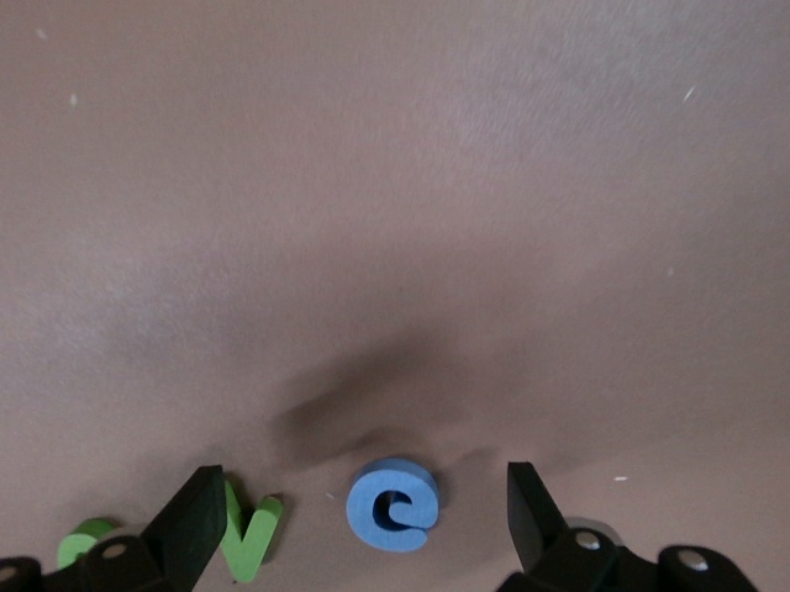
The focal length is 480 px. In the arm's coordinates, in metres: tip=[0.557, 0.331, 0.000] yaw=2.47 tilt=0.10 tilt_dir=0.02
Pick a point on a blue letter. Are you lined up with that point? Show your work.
Blue letter: at (393, 498)
Where the gripper would land: (366, 471)
Gap right in the picture: about 0.009 m
Gap up in the picture: about -0.011 m
Picture right, in the arm's axes = (cos(yaw), sin(yaw)) = (cos(2.47), sin(2.47)) = (-0.783, 0.622)
Picture up, in the arm's axes = (-sin(yaw), cos(yaw)) = (-0.622, -0.783)
Move = gap right * picture right + gap up * picture up = 0.009 * (-0.783, 0.622) + (-0.011) * (-0.622, -0.783) = (0.000, 0.014) m
Target = tip + move = (0.557, 0.331) + (0.000, 0.014) = (0.557, 0.345) m
Distance to move = sqrt(0.000^2 + 0.014^2) = 0.014 m
Lined up (within 0.02 m)? 0.014 < 0.02, so yes
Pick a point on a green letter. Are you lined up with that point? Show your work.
Green letter: at (242, 548)
Where the gripper would land: (366, 471)
Gap right in the picture: about -0.045 m
Gap up in the picture: about -0.029 m
Picture right, in the arm's axes = (cos(yaw), sin(yaw)) = (cos(2.47), sin(2.47)) = (-0.783, 0.622)
Picture up, in the arm's axes = (-sin(yaw), cos(yaw)) = (-0.622, -0.783)
Move = gap right * picture right + gap up * picture up = -0.045 * (-0.783, 0.622) + (-0.029) * (-0.622, -0.783) = (0.053, -0.005) m
Target = tip + move = (0.557, 0.331) + (0.053, -0.005) = (0.610, 0.326) m
Distance to move = sqrt(0.053^2 + (-0.005)^2) = 0.053 m
Lined up (within 0.02 m)? 0.053 >= 0.02, so no
